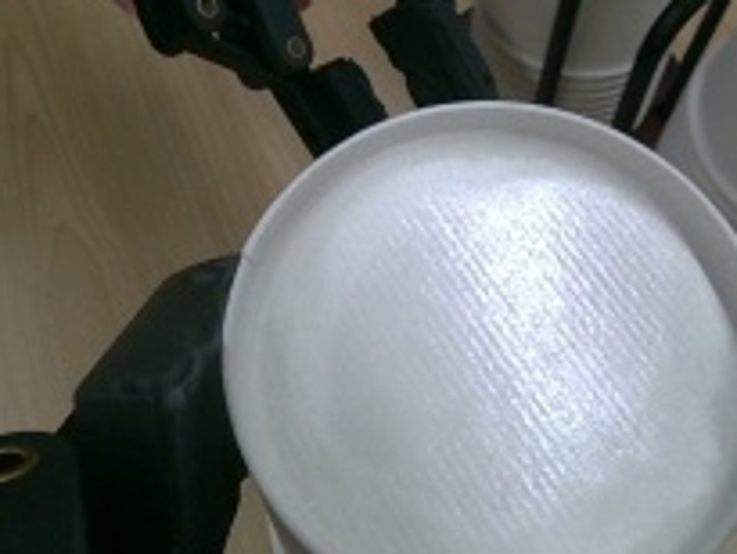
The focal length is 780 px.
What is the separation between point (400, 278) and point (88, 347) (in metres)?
0.237

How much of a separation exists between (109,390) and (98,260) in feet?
0.837

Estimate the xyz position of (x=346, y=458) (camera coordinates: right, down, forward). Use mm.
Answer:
(-2, 18, 79)

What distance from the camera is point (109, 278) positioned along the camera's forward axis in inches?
12.15

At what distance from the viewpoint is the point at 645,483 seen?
77 millimetres

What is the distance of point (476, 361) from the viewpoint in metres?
0.083

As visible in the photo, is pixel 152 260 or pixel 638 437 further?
pixel 152 260

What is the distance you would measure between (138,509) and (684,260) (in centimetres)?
6.3

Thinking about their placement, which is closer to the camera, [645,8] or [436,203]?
[436,203]

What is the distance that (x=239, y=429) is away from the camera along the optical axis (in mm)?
80

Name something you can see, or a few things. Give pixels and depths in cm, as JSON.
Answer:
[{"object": "cup", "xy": [497, 379], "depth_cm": 8.2}]

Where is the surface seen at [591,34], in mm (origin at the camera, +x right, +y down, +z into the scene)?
(72, -78, 247)

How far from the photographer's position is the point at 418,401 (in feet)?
0.268

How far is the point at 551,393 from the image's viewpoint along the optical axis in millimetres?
82

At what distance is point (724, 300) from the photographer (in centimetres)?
8.5

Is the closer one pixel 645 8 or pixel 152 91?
pixel 645 8

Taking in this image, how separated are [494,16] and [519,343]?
0.686 feet

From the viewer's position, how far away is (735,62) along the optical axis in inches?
6.99
